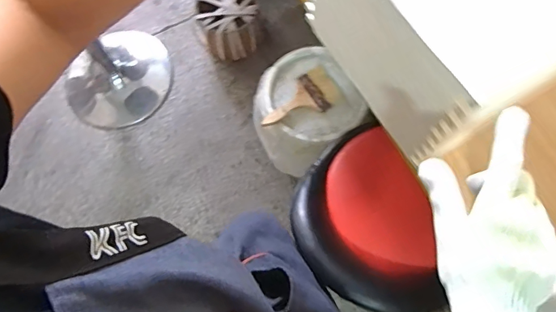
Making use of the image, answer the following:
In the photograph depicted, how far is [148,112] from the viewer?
1527 millimetres

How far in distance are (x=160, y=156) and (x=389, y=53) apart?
111.6 cm

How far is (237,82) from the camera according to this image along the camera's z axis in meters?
1.533

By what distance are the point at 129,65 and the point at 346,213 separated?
1.022m

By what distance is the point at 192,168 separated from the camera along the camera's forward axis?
1466 millimetres

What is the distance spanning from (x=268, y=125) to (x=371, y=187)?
27.3 cm

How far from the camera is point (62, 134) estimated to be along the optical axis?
1.506 m

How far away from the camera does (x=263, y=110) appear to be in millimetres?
1036

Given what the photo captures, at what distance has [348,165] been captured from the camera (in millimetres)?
901

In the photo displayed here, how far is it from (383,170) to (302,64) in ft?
1.135

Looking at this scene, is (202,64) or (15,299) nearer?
(15,299)

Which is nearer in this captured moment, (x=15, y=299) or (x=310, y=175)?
(x=15, y=299)

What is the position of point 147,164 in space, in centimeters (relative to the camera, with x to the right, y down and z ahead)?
(-42.4, 2.6, 147.7)

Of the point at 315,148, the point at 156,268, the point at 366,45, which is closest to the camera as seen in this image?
the point at 156,268

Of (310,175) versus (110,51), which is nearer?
(310,175)

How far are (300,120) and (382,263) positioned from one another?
0.358 meters

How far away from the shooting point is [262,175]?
144.2cm

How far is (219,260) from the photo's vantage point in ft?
1.124

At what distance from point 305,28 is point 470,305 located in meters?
1.291

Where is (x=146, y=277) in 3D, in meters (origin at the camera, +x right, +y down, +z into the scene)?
(-0.082, 0.075, 0.286)

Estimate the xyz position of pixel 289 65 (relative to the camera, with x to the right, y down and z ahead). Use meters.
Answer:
(0.027, -0.215, 1.055)

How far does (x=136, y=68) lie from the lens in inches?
60.69

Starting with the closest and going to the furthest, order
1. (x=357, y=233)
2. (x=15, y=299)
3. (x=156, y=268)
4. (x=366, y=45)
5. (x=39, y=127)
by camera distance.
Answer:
(x=15, y=299) < (x=156, y=268) < (x=366, y=45) < (x=357, y=233) < (x=39, y=127)
